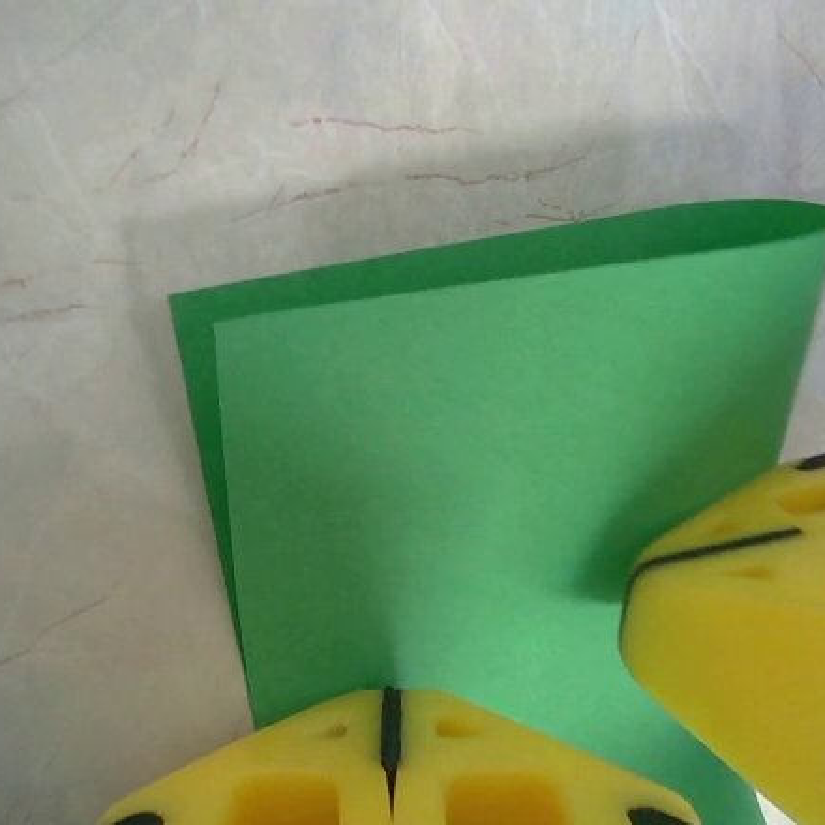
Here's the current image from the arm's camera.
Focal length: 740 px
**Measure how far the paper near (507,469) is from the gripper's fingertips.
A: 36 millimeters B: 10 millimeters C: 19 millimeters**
A

